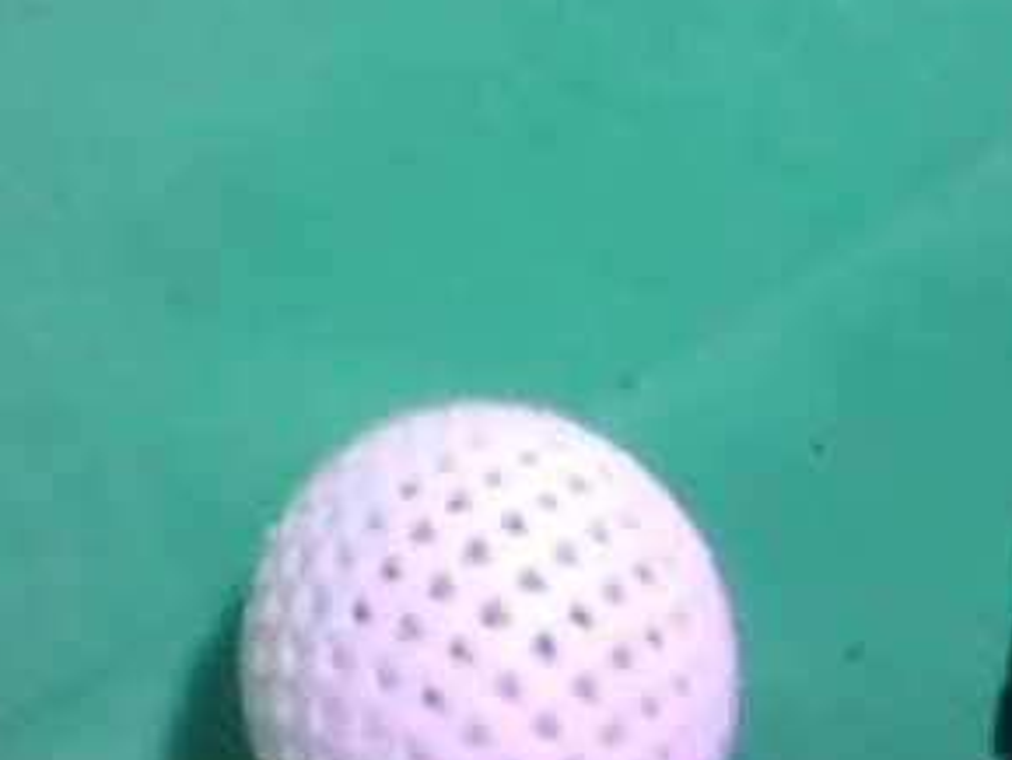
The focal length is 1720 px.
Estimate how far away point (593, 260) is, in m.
0.16
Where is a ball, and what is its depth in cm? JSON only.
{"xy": [495, 660], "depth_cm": 12.3}
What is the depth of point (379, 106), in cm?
16.2
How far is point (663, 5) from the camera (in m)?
0.16
